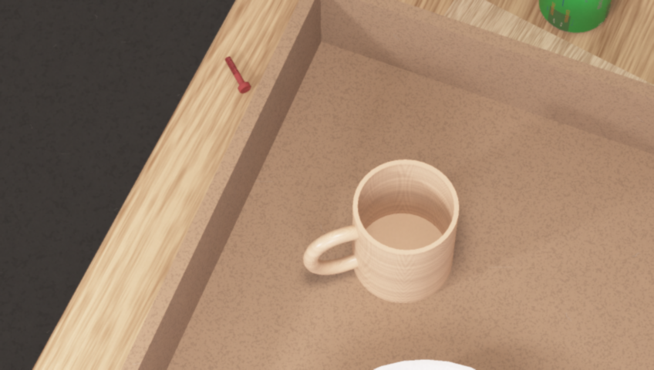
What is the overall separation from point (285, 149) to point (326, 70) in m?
0.071

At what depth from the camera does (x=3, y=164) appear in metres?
2.146

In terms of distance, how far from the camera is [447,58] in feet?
4.435

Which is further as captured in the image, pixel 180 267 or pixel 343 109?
pixel 343 109

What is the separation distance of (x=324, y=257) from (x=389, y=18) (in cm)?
17.3

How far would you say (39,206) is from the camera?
6.963 feet

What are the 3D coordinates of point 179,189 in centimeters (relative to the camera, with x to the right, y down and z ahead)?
(-10.4, 0.3, 134.9)

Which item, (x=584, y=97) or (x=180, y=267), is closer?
(x=180, y=267)

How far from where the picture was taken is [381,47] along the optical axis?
1.374 meters

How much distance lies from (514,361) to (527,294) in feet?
0.167

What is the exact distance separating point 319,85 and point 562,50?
0.592 feet

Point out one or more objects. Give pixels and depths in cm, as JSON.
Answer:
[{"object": "bolt", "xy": [237, 76], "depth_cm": 138.3}]

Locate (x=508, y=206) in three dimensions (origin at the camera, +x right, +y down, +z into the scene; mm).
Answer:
(127, 15, 1338)

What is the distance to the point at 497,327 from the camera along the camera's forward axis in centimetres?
129.5

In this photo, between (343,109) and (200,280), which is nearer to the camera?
(200,280)

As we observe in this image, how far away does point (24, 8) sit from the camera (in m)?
2.241

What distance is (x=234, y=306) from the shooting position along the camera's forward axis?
1303 mm

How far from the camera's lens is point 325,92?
4.528 feet
